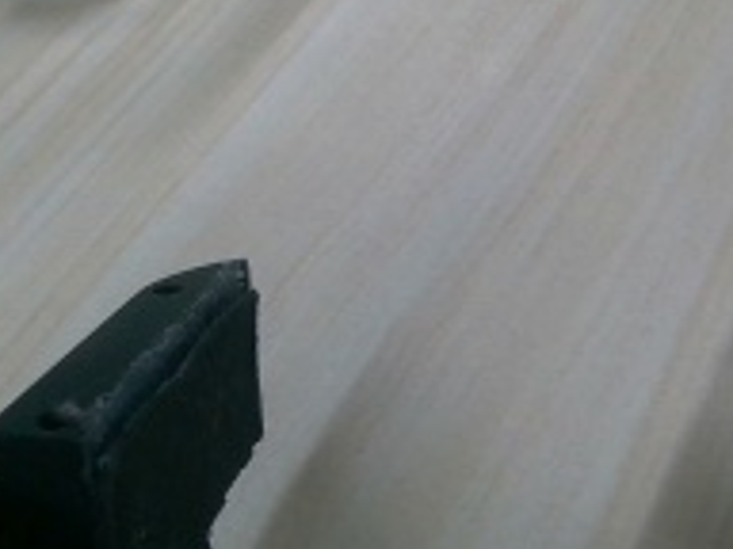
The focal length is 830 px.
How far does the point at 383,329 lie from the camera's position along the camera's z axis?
0.425 feet

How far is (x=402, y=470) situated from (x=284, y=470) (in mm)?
17

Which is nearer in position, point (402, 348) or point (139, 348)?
point (139, 348)

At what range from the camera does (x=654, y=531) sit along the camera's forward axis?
11.2 cm

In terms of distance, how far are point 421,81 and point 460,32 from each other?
14 millimetres

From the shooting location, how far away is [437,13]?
158mm

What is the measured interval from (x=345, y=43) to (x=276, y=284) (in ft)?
0.165

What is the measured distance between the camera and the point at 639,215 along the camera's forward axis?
0.135 metres

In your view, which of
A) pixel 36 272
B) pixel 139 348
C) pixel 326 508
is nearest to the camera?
pixel 139 348

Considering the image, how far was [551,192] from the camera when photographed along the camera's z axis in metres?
0.138

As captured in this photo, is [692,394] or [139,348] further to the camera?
[692,394]

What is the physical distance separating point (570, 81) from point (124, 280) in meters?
0.084

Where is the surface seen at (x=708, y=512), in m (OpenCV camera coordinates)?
(0.049, 0.034, 0.112)

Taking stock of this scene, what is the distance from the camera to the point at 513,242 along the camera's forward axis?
134mm

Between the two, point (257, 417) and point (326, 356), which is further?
point (326, 356)

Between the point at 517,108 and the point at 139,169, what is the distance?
0.215 ft

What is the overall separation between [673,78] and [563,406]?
6.8 cm

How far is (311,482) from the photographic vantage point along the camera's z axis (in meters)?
0.120

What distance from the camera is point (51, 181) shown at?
147mm

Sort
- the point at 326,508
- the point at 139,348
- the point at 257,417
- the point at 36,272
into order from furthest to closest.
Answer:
the point at 36,272 > the point at 326,508 > the point at 257,417 > the point at 139,348

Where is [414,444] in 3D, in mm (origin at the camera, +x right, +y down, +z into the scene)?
(7, 25, 121)

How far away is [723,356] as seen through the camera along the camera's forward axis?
12.2cm

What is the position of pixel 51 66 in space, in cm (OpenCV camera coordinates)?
(-5.5, -3.7, 15.8)
